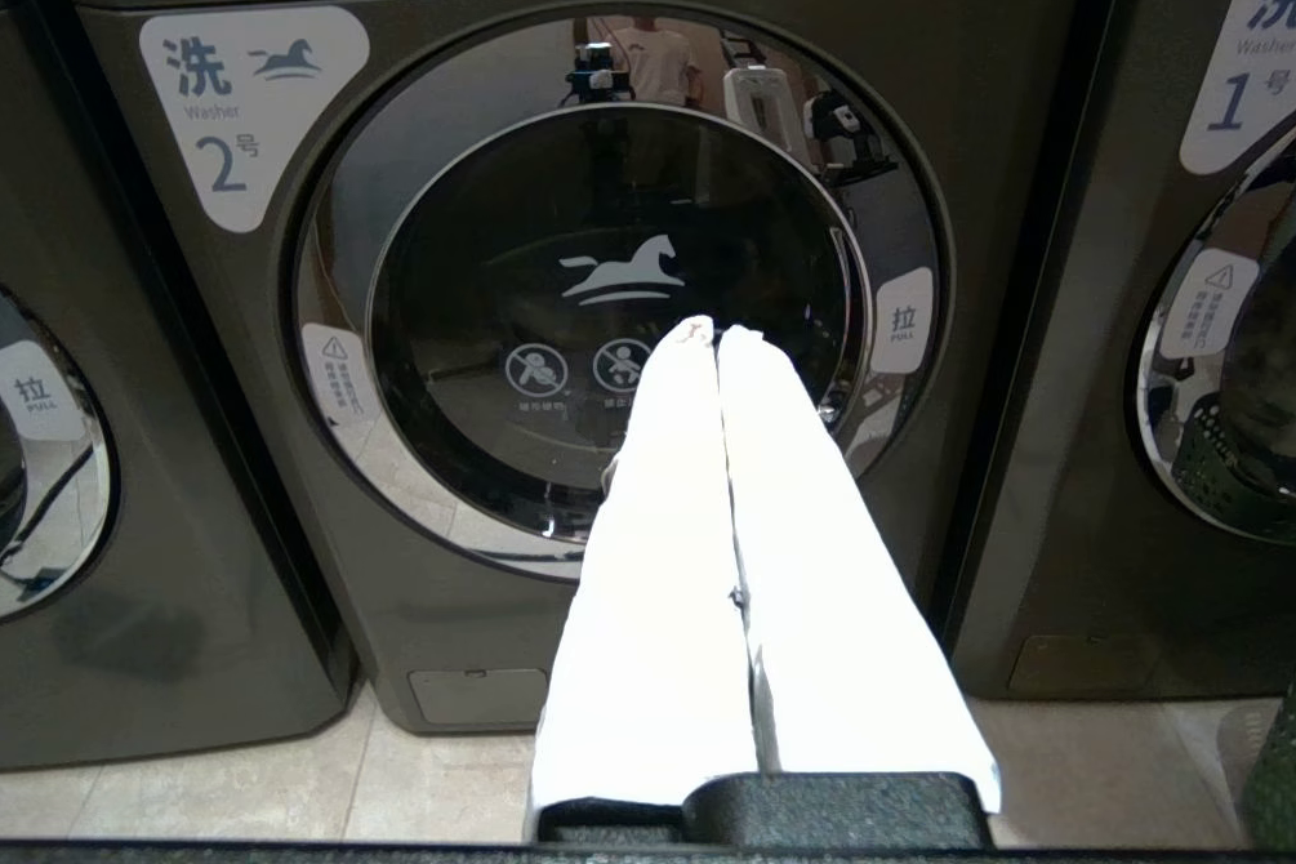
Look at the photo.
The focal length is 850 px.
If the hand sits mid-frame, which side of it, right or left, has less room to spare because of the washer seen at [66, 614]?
Left.
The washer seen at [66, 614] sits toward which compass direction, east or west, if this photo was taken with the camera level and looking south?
East.
